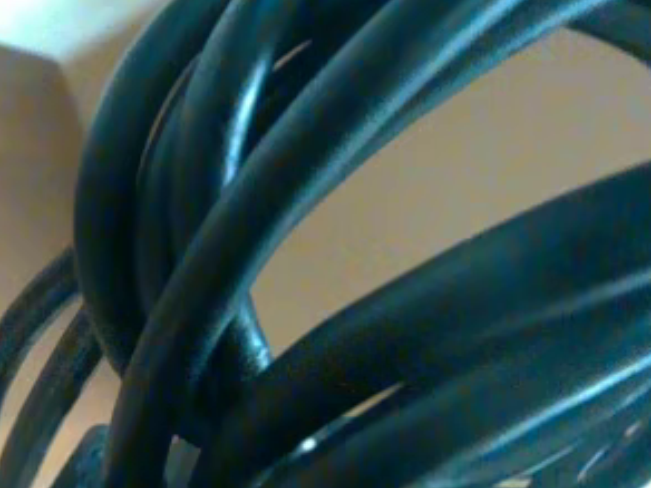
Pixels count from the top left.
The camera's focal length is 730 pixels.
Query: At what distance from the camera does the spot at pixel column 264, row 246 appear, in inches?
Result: 2.9
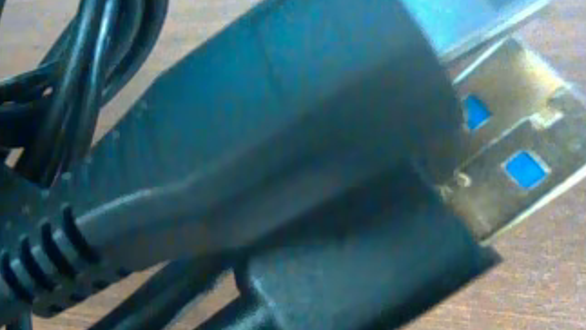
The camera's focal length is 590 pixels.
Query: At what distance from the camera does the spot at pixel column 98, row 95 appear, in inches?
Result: 5.5
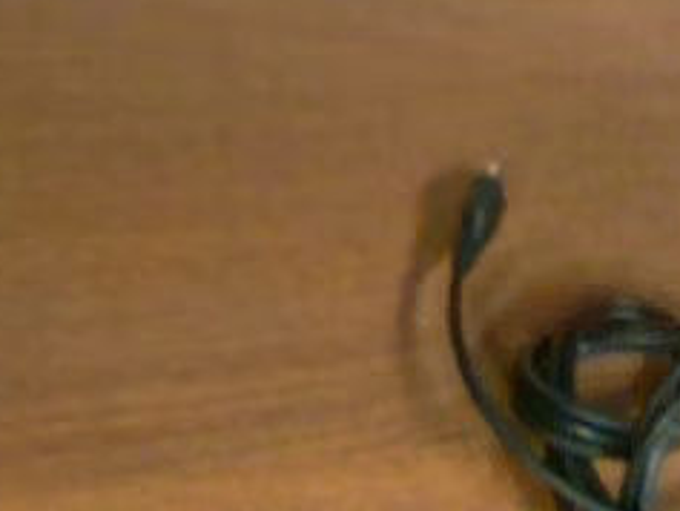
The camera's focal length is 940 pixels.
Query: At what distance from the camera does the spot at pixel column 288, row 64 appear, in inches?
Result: 17.1
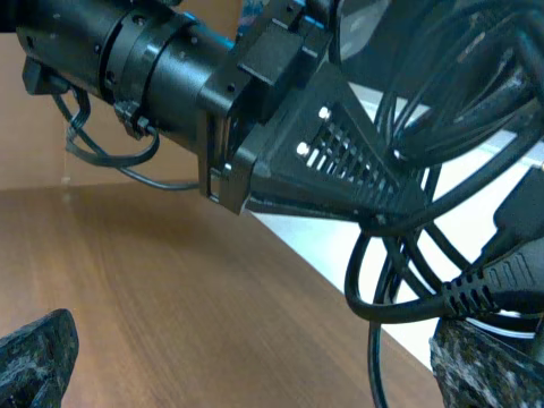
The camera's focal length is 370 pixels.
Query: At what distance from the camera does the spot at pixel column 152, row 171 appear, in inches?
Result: 39.9
